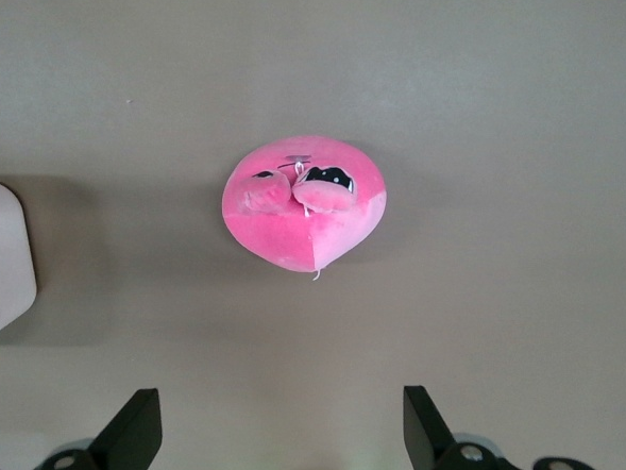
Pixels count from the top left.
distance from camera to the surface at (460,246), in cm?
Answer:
55.2 cm
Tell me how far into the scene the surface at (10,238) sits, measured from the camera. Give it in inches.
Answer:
20.2 in
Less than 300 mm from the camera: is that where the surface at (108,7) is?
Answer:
no
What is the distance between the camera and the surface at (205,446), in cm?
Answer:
65.0 cm
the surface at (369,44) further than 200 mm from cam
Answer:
yes
